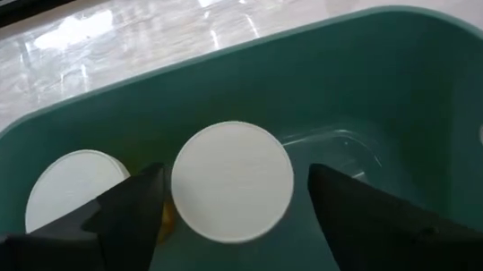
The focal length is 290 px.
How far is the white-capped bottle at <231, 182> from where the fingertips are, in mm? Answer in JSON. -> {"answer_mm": 4}
